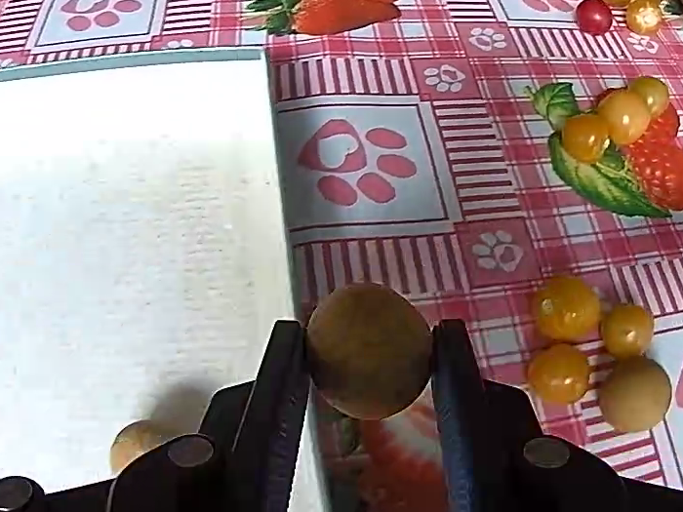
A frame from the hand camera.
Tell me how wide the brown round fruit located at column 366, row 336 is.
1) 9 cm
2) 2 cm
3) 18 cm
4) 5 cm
2) 2 cm

